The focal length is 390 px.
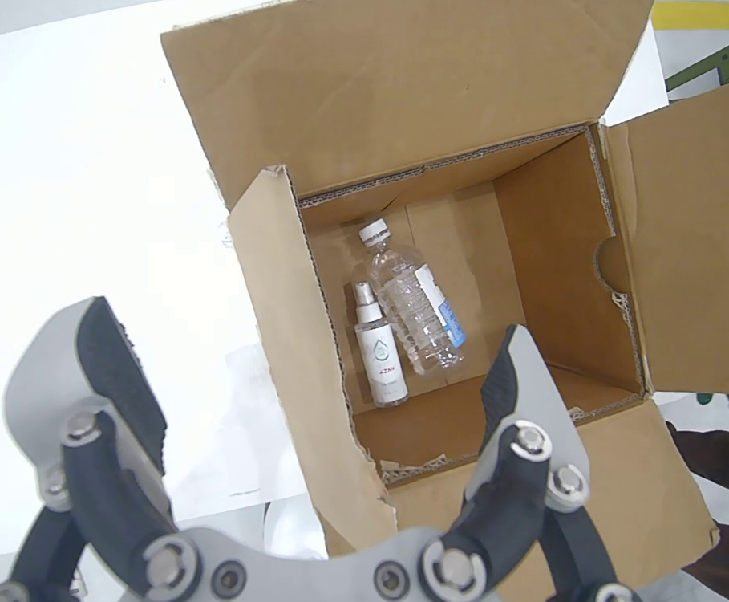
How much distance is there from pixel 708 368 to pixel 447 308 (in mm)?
215

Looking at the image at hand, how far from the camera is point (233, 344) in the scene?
43.0cm

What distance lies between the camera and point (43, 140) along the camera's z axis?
0.374 m

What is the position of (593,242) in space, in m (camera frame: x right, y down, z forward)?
(0.204, -0.052, 0.363)

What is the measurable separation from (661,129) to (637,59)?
306mm

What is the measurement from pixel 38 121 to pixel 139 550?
1.682 ft

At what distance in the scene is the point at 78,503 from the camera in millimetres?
61

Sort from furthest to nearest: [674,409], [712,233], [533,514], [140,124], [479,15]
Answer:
[674,409], [140,124], [712,233], [479,15], [533,514]

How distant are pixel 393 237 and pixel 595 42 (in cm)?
24.5

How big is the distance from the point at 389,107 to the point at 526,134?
0.411ft

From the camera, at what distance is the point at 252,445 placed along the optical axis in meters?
0.437

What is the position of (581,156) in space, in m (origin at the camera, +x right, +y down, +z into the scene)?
(0.186, -0.124, 0.348)

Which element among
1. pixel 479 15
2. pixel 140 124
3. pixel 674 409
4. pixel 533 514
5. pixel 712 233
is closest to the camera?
pixel 533 514

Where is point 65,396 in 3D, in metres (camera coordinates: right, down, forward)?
(-0.065, 0.021, 0.074)

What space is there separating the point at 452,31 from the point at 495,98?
0.063m

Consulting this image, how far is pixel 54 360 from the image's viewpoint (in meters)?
0.076

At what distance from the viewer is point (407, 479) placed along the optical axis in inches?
12.01

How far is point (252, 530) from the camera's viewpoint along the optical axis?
39.41 inches

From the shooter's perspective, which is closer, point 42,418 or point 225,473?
point 42,418

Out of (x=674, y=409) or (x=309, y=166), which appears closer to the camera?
(x=309, y=166)

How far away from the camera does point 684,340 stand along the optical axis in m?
0.329

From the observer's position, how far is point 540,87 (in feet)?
0.917

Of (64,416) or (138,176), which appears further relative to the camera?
(138,176)
